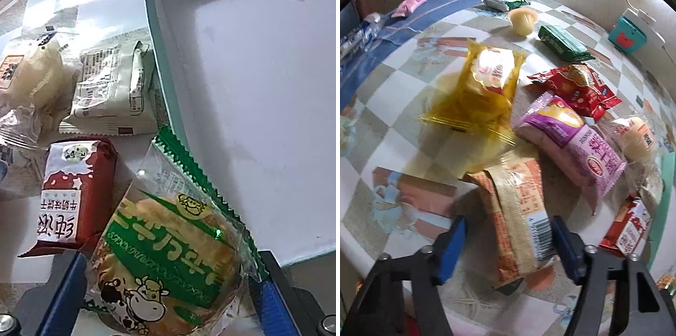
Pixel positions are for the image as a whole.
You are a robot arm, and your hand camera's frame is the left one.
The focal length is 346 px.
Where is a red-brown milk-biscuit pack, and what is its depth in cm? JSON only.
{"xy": [74, 196], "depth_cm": 19.5}
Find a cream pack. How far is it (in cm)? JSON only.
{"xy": [113, 95], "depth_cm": 21.6}
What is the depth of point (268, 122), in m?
0.198
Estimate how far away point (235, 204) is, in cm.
18.9
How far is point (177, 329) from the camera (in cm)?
10.5
